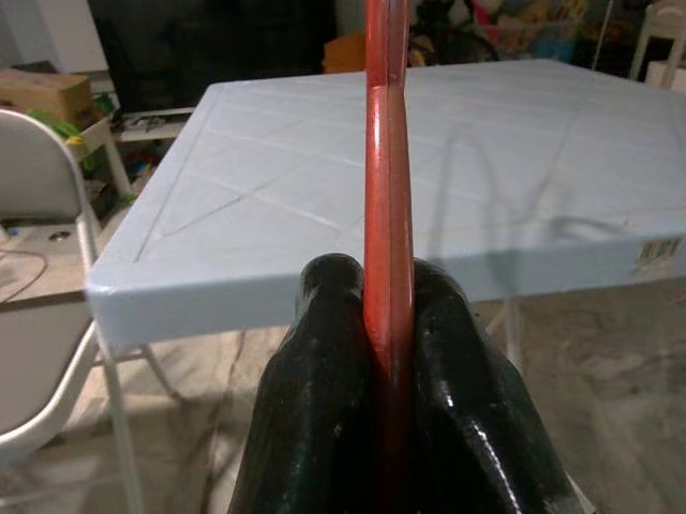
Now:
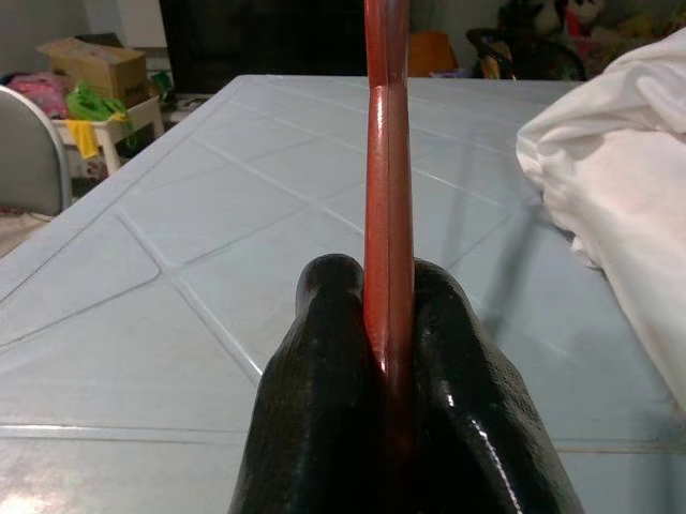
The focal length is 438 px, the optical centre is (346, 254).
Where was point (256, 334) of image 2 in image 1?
[318, 213]
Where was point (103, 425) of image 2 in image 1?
[262, 249]
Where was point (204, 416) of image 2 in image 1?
[310, 240]
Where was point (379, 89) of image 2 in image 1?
moved
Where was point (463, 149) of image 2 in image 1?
[409, 116]
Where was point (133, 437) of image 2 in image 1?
[280, 251]
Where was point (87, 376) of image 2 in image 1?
[239, 236]
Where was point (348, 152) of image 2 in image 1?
[329, 127]
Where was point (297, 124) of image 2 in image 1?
[281, 114]
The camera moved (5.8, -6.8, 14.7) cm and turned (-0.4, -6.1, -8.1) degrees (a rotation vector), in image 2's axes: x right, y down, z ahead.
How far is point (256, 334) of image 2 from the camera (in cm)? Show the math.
In image 1: (318, 213)
Lens distortion: small
Without the rotation = (318, 213) rotated by (0.4, 6.1, 8.1) degrees = (371, 210)
Shift in y = 210 - 334 = -124 px
Pixels from centre = 210 - 254 = -44 px
Depth = (focal length * move down - pixels from centre * move ahead) / shift = (438 * (-6.8) - (-44) * 14.7) / (-124) = (-2978.4 - (-646.8)) / (-124) = -2331.6 / (-124) = 18.8 cm
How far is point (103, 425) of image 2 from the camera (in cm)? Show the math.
In image 1: (262, 249)
Lens distortion: small
Without the rotation = (262, 249) rotated by (0.4, 6.1, 8.1) degrees = (311, 238)
Shift in x = 311 - 103 = 208 px
Pixels from centre = 311 - 346 = -35 px
Depth = (focal length * move right - pixels from centre * move ahead) / shift = (438 * 5.8 - (-35) * 14.7) / 208 = (2540.4 - (-514.5)) / 208 = 3054.9 / 208 = 14.7 cm
